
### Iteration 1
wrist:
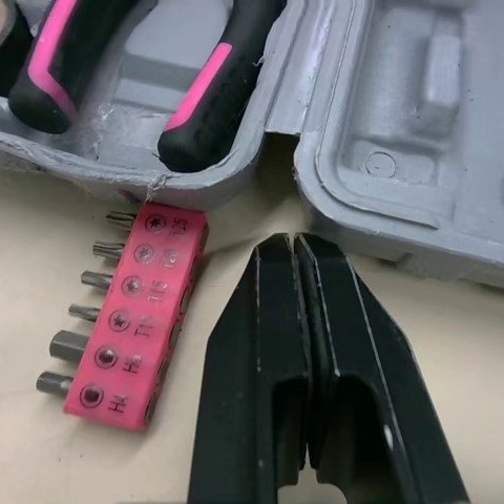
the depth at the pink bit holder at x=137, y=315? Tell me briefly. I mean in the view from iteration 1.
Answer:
Close to 3.5 in.

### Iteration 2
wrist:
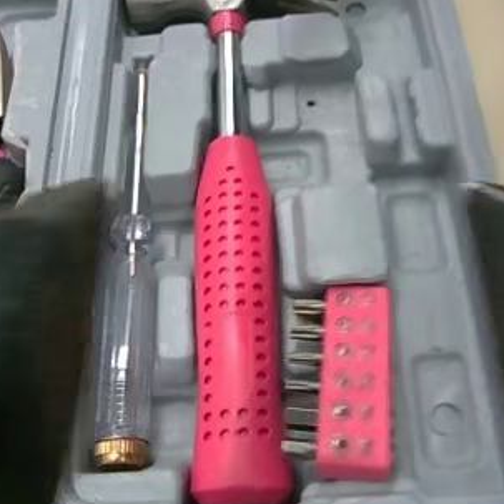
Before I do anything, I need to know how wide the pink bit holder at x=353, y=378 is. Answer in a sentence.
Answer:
I'd say 0.6 in.
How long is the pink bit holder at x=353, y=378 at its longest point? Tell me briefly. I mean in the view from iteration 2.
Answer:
1.8 in, roughly.
